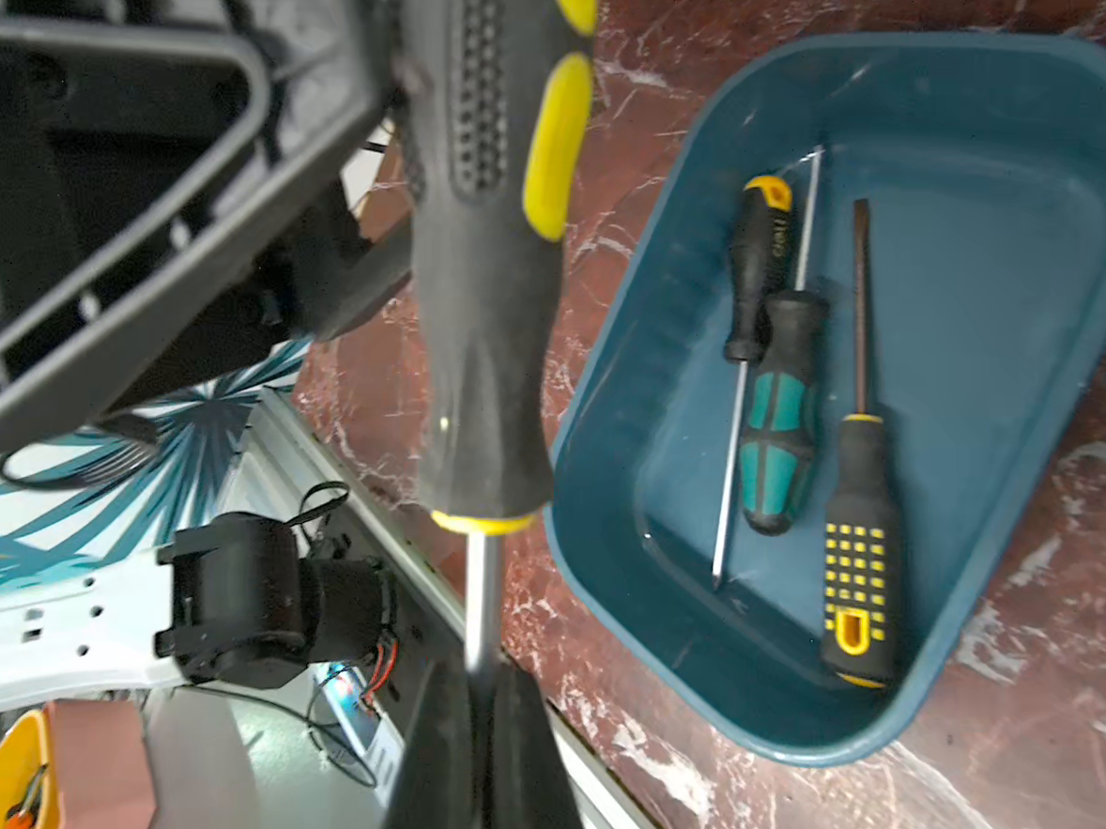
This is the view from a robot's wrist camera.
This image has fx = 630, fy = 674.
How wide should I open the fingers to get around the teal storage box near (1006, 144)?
Somewhere near 16.4 cm.
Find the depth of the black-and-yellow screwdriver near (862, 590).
The camera is 23.5 cm from the black-and-yellow screwdriver near (862, 590).
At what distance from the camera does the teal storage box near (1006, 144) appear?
24.9 cm or so.
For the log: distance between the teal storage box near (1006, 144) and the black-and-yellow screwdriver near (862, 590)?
17.2 cm
